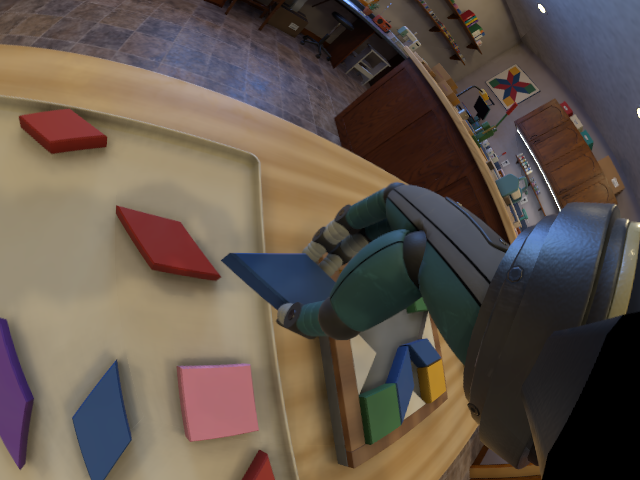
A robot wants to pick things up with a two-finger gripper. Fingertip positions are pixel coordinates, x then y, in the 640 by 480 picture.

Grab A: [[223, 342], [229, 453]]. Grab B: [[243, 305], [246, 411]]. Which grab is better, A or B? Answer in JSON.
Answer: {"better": "A", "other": "finger_hits_object"}

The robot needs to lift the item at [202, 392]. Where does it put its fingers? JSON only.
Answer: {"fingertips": [[163, 402], [260, 394]]}

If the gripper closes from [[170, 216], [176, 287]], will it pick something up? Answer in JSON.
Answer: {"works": true}

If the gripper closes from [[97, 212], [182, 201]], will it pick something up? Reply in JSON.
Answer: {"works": false, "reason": "slips"}

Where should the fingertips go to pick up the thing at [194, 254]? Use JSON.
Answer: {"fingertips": [[159, 287], [170, 213]]}

